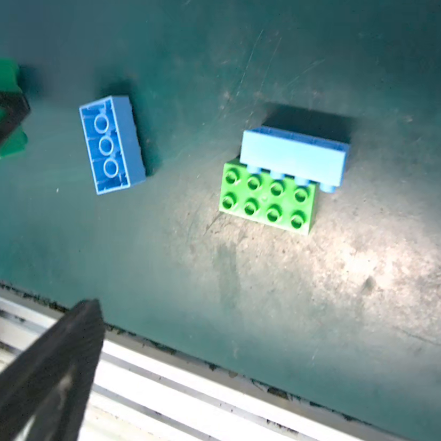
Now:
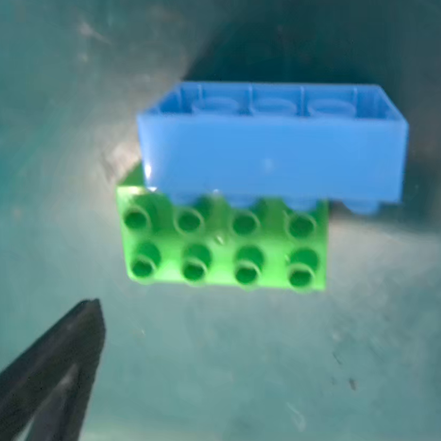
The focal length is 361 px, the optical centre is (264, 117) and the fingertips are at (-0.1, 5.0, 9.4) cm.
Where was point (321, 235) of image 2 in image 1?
[309, 203]
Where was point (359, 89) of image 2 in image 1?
[339, 144]
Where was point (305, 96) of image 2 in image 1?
[314, 140]
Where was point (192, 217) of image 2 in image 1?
[254, 182]
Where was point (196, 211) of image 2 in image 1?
[257, 180]
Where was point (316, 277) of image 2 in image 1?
[304, 226]
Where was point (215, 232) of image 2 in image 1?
[262, 192]
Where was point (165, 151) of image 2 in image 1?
[251, 147]
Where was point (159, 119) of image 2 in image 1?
[252, 133]
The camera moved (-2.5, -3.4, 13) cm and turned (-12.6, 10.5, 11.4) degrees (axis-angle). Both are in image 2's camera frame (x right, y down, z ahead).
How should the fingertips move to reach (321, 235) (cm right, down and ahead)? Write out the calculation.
Match in image 1: (309, 203)
Lens distortion: small
Corrected for the turn = (309, 203) rotated by (12.6, -10.5, -11.4) degrees = (250, 118)
Disparity in y = 118 - 235 = -117 px
Pixels from centre = 118 - 117 = 1 px
Depth = (focal length · move down - pixels from centre · move ahead) / disparity = (361 · (-3.4) - 1 · 13) / (-117) = (-1227.4 - 13) / (-117) = -1240.4 / (-117) = 10.6 cm
Right of the camera ≈ 1.7 cm
Down from the camera ≈ 3.3 cm
Offset = (right, down, depth) - fingertips = (1.7, 3.3, 10.6) - (-0.1, 5.0, 9.4) = (1.8, -1.7, 1.2) cm
Between the fingers? no
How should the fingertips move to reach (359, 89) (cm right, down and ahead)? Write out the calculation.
Match in image 1: (339, 144)
Lens distortion: small
Corrected for the turn = (339, 144) rotated by (12.6, -10.5, -11.4) degrees = (268, 56)
Disparity in x = 268 - 359 = -91 px
Pixels from centre = 268 - 264 = 4 px
Depth = (focal length · move right - pixels from centre · move ahead) / disparity = (361 · (-2.5) - 4 · 13) / (-91) = (-902.5 - 52) / (-91) = -954.5 / (-91) = 10.5 cm
Right of the camera = (x - centre x) · depth / focal length = (359 - 264) · 10.5 / 361 = 2.8 cm
Down from the camera = (y - centre y) · depth / focal length = (89 - 117) · 10.5 / 361 = -0.8 cm
Offset = (right, down, depth) - fingertips = (2.8, -0.8, 10.5) - (-0.1, 5.0, 9.4) = (2.9, -5.8, 1.1) cm
Between the fingers? no
